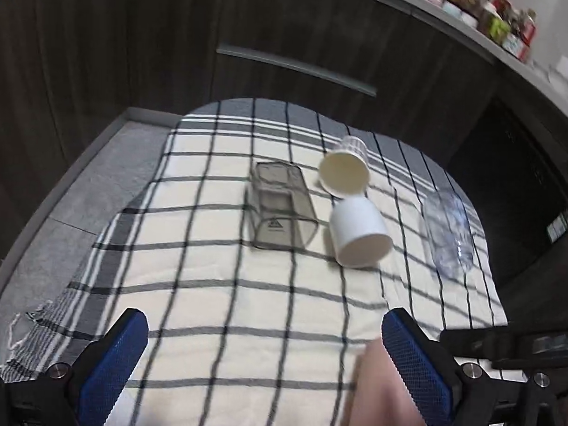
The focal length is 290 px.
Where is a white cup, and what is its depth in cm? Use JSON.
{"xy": [362, 242], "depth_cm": 29.3}
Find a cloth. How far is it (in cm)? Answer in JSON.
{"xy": [233, 404], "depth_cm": 21.5}
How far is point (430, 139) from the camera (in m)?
0.963
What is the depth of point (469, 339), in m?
0.115
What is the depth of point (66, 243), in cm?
76.1
